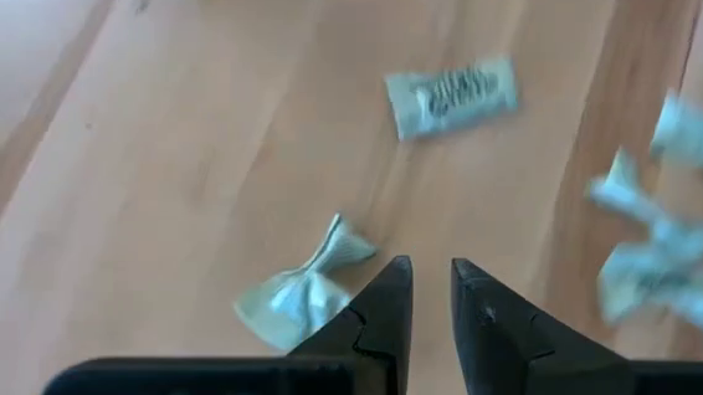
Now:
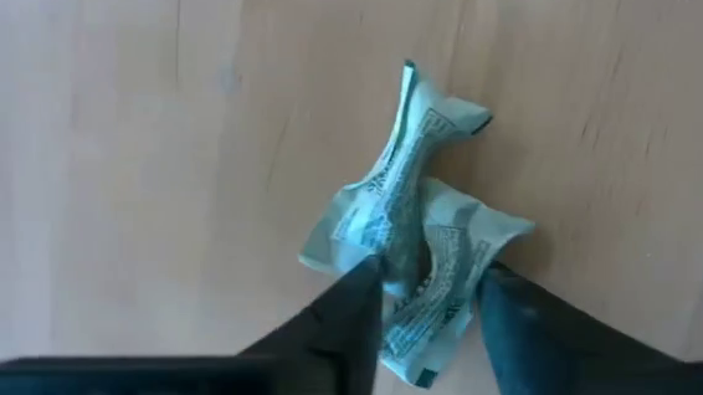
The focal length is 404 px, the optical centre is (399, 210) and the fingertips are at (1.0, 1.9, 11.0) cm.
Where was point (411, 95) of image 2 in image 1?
[338, 230]
